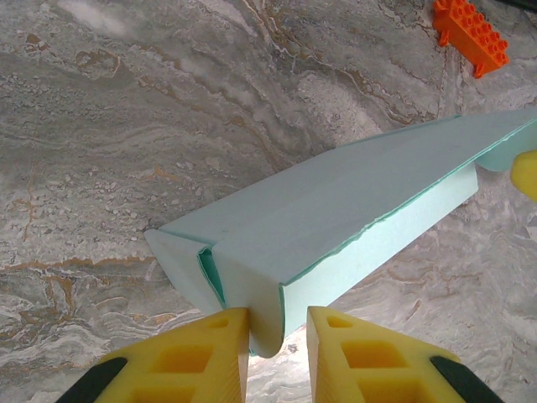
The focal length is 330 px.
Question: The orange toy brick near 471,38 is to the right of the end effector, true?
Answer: yes

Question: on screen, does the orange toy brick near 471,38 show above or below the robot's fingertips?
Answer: above

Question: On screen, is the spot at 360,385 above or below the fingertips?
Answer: below

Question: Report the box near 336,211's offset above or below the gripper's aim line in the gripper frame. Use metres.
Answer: up by 0.024

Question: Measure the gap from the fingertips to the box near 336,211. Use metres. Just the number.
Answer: 0.039

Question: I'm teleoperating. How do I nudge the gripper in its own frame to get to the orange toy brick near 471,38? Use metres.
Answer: right by 0.198 / up by 0.079 / forward by 0.304

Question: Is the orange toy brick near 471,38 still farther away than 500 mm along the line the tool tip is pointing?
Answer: no

